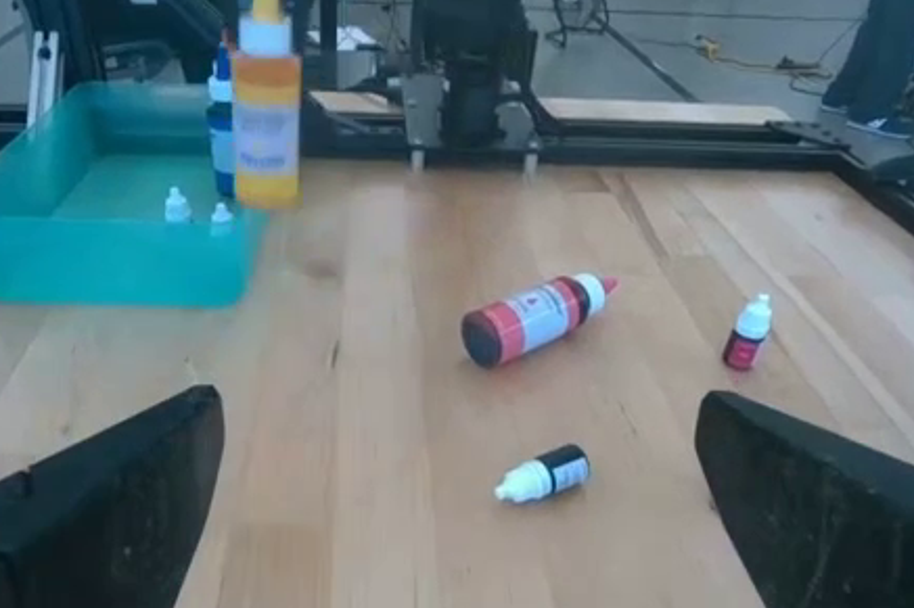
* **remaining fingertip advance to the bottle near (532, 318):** 27.9 cm
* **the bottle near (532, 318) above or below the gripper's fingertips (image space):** Above
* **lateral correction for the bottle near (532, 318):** Right
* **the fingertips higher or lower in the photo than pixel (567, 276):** Lower
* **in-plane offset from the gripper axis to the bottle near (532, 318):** 6.8 cm right, 8.9 cm down
